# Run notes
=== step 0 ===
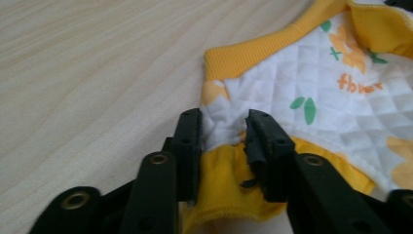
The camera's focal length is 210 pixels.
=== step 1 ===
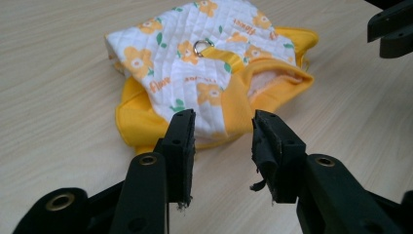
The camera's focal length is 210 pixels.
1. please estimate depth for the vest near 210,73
approx. 0.200 metres
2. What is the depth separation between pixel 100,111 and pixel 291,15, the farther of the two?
approx. 0.158 metres
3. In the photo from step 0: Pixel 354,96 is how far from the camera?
approx. 0.107 metres
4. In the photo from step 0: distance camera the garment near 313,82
approx. 0.105 metres
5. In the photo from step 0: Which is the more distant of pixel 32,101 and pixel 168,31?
pixel 168,31
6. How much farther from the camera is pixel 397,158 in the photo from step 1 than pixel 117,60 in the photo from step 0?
0.090 metres
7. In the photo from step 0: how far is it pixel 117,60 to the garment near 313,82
approx. 0.110 metres
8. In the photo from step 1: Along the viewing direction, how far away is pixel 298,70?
approx. 0.212 metres
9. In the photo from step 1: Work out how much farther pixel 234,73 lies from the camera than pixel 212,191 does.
approx. 0.032 metres
